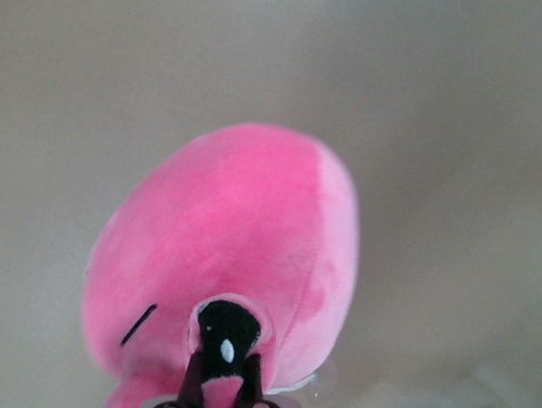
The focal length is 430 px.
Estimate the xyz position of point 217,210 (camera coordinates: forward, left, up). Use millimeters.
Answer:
(179, 23, -3)

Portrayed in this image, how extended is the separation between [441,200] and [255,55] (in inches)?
12.61

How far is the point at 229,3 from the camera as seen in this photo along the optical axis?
51.4 cm

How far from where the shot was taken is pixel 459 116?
0.561 m

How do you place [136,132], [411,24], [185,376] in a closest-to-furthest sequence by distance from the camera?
[185,376], [411,24], [136,132]

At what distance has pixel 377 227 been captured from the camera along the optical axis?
61.5cm

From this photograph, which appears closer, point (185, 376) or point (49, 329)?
point (185, 376)

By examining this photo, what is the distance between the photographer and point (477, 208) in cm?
60.4

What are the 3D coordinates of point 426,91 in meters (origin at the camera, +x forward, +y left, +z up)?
(0.550, -0.196, 0.142)

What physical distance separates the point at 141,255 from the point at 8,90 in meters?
0.497

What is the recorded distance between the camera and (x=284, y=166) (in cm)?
19.1

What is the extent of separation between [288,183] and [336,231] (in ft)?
0.096

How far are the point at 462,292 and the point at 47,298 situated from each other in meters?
0.651

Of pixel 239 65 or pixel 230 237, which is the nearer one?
pixel 230 237

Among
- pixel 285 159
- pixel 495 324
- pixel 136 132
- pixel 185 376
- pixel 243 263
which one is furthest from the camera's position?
pixel 495 324

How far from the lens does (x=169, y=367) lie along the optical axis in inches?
6.43

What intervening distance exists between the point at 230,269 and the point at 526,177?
0.557 metres

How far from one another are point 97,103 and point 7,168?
169mm

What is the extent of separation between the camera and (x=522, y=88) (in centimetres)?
54.8

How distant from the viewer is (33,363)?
70.4cm

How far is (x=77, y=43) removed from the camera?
0.529 meters

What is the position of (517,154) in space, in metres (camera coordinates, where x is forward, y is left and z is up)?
(0.577, -0.327, 0.066)

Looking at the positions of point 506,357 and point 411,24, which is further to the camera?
point 506,357
